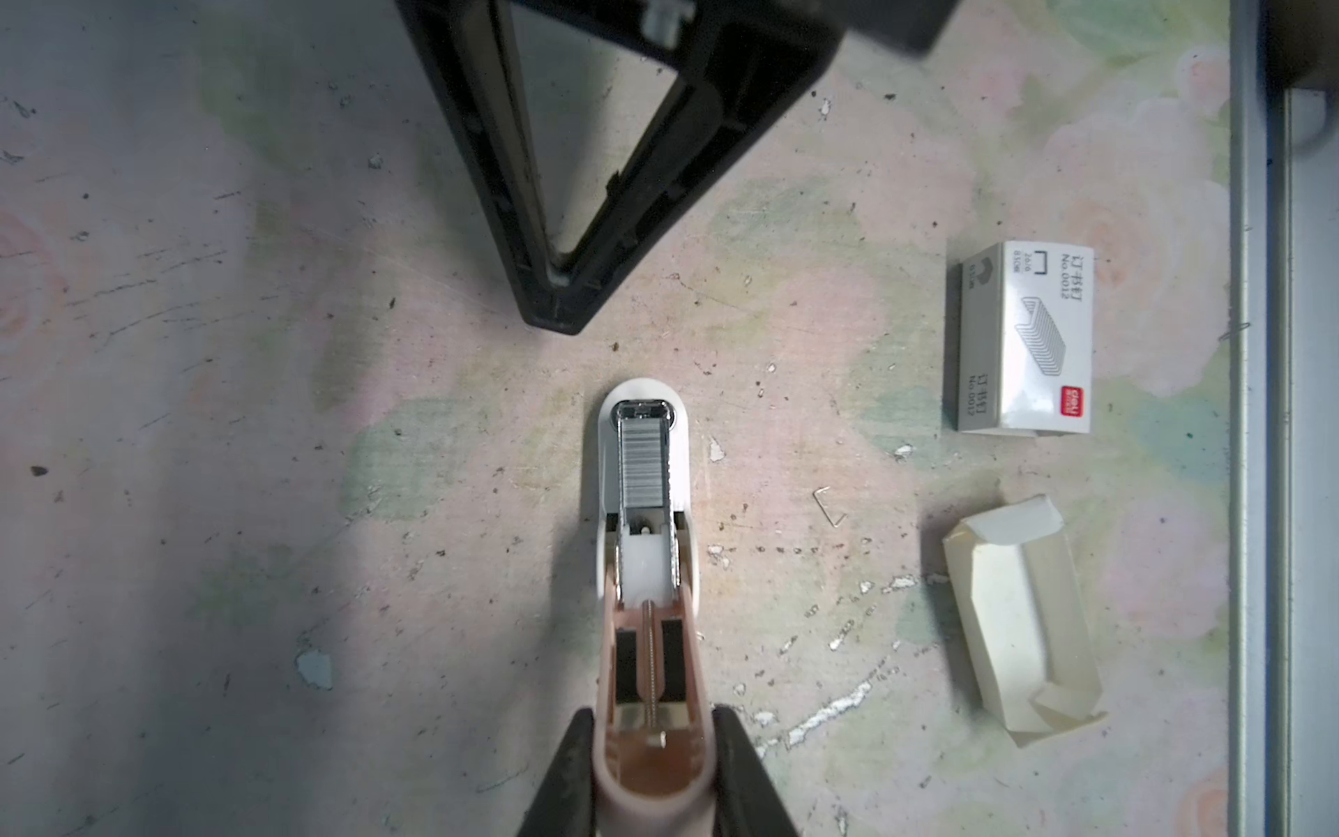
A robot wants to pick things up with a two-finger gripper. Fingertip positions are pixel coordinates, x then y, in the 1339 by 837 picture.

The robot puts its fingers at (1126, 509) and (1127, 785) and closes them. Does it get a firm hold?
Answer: No

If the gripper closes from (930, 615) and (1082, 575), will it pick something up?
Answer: Yes

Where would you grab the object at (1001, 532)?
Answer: [[928, 638], [1089, 580]]

